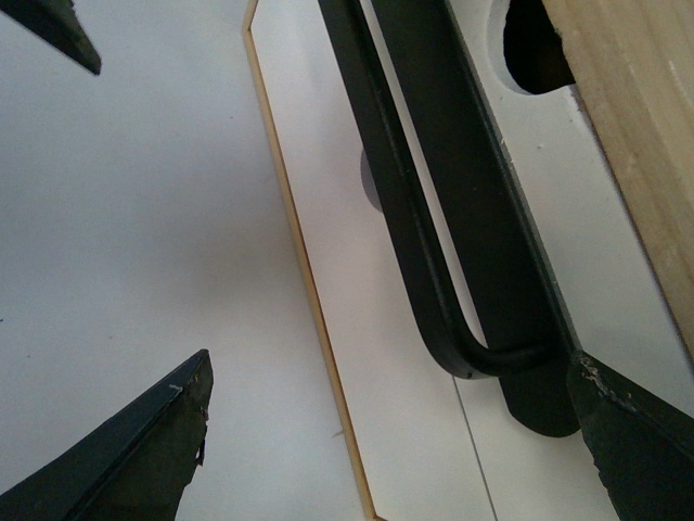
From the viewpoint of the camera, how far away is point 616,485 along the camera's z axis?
85 mm

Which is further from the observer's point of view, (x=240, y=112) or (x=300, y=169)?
(x=240, y=112)

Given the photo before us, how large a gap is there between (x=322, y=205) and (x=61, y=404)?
0.525 ft

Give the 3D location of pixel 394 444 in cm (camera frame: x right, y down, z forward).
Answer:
(2.2, 8.5, 20.4)

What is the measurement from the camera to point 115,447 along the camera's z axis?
0.225 feet

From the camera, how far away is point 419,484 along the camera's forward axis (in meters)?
0.189

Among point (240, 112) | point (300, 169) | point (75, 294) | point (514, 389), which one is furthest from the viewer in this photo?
point (240, 112)

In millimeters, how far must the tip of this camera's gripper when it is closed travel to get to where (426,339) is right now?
19

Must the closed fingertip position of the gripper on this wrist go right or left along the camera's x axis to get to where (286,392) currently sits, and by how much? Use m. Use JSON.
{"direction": "left", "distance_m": 0.043}

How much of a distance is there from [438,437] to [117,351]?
0.162 metres

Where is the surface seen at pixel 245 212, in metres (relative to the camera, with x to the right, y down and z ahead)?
(-0.064, -0.034, 0.271)

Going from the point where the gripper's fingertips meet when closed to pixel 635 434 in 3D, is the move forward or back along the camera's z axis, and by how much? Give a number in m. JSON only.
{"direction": "back", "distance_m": 0.021}

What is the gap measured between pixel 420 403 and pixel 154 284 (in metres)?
0.155

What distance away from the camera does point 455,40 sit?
132 millimetres

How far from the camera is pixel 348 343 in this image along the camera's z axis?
23.2 cm

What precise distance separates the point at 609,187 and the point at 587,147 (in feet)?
0.038

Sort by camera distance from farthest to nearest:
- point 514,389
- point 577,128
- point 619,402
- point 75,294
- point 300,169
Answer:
point 300,169 → point 75,294 → point 514,389 → point 577,128 → point 619,402

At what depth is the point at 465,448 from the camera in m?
0.157

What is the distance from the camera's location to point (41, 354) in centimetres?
20.5

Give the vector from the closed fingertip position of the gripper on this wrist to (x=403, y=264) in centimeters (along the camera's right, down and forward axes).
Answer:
(0.7, -2.3, 1.6)

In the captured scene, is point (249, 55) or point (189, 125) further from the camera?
point (249, 55)

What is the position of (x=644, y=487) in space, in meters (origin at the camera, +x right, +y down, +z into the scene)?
(0.055, 0.041, 0.078)

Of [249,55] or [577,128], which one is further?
[249,55]

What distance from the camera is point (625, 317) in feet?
0.333

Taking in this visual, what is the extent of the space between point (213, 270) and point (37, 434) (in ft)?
0.369

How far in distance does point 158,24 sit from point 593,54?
284mm

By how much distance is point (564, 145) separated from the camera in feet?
0.359
